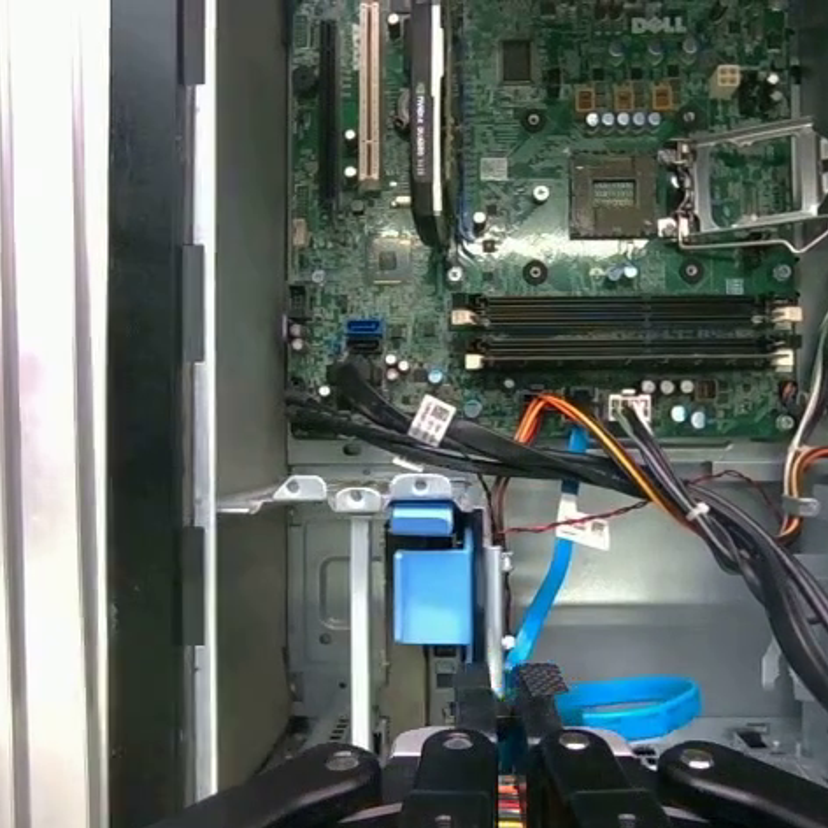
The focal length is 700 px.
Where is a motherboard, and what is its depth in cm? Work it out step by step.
Pixel: (520, 220)
Edge pixels: (294, 212), (797, 221)
Apparent size = √((797 − 294)² + (221 − 212)²) = 503 px
Real size ≈ 23.4 cm
Depth = focal length × real size ÷ apparent size = 700 × 23.4 ÷ 503 = 32.6 cm
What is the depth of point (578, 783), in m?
0.101
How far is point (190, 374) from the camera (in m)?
0.186
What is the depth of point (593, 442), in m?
0.296
